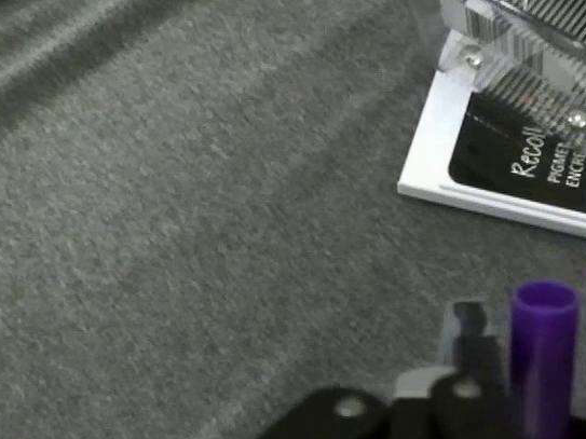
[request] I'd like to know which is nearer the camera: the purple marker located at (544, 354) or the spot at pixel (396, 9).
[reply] purple marker located at (544, 354)
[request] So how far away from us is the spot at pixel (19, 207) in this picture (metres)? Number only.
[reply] 0.361
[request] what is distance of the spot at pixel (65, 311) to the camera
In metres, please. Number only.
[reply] 0.335
